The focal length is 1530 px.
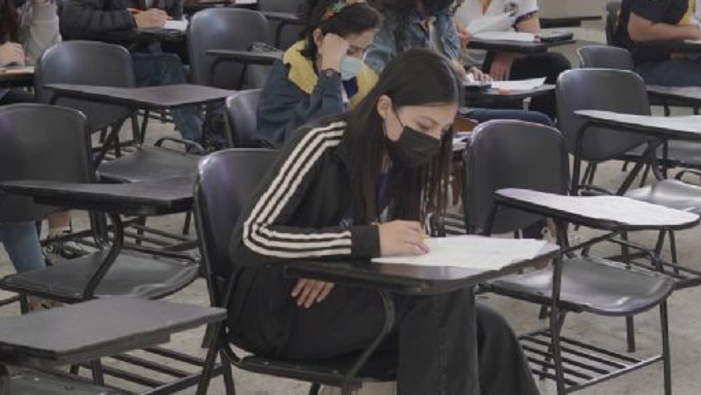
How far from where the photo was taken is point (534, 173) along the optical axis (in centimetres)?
412

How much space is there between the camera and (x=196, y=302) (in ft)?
15.8

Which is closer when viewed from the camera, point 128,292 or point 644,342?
point 128,292

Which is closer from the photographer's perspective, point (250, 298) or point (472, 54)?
point (250, 298)

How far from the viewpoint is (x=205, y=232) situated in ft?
10.6

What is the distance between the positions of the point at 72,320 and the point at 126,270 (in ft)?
4.24

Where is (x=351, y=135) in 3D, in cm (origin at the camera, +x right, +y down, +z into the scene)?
(0, -13, 316)

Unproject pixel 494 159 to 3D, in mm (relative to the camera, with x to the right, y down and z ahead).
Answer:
(377, -99, 4032)

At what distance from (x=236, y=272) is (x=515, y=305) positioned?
208cm

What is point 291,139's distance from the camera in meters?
3.16

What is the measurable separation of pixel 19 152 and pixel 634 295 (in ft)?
5.09

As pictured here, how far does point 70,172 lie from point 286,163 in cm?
88

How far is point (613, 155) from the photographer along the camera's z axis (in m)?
5.50

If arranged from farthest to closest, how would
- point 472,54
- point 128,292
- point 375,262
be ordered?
point 472,54, point 128,292, point 375,262

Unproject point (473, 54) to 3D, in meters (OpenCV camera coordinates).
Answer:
(0.57, -0.66, 7.10)

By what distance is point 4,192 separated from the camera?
11.8ft

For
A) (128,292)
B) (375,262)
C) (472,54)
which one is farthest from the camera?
(472,54)

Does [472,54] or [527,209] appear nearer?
[527,209]

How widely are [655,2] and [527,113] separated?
151 cm

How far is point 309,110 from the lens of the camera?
14.3 ft

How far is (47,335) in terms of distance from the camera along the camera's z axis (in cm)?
231

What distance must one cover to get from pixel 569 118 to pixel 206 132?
50.1 inches

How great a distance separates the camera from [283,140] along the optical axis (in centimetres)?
438
